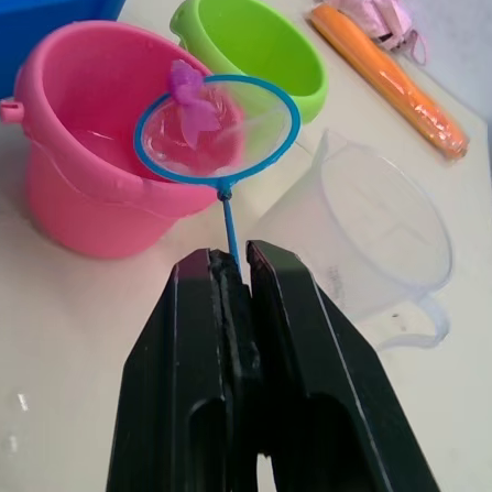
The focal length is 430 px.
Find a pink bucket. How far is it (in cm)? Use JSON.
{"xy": [91, 129], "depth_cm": 27.4}
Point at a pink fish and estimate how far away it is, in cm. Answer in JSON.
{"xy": [192, 106], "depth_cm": 20.6}
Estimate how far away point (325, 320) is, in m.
0.065
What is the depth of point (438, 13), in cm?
64.3
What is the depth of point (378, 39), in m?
0.655
